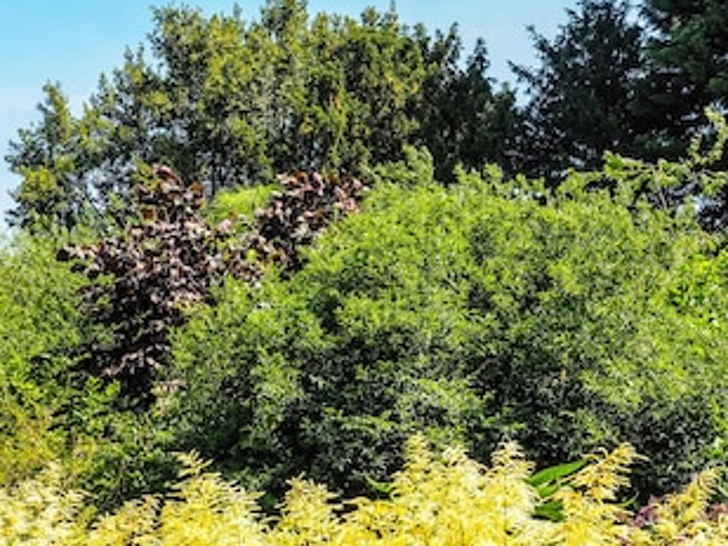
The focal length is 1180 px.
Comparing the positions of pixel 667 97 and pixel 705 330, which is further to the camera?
pixel 667 97

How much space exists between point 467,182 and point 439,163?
16.4m

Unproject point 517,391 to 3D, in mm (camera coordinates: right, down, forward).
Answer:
(853, 670, 6668)

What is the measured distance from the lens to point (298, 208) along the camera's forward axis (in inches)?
404

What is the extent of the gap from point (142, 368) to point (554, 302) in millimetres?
3696

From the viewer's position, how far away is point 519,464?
427 cm

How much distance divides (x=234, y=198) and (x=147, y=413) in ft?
34.1

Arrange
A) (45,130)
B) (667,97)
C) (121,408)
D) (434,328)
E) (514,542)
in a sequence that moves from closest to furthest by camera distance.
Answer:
(514,542) → (434,328) → (121,408) → (667,97) → (45,130)

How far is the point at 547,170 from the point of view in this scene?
23868 millimetres

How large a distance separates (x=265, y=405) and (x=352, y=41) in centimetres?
2314

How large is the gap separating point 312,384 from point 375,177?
3883mm

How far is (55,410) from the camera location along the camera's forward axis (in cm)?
988

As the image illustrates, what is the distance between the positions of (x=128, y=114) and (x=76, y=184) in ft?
7.54

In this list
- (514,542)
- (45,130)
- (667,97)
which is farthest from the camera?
(45,130)

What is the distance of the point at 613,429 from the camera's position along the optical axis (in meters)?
6.36

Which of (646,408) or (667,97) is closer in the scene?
(646,408)

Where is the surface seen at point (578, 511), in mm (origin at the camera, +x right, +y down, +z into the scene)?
(694, 778, 3852)

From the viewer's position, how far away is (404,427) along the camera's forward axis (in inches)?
243

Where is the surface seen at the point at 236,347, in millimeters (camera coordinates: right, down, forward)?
(-767, 446, 7047)

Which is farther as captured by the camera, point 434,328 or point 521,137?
point 521,137

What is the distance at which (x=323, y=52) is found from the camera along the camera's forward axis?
96.3 feet

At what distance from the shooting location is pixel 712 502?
19.5 ft

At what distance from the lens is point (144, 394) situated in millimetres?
9126
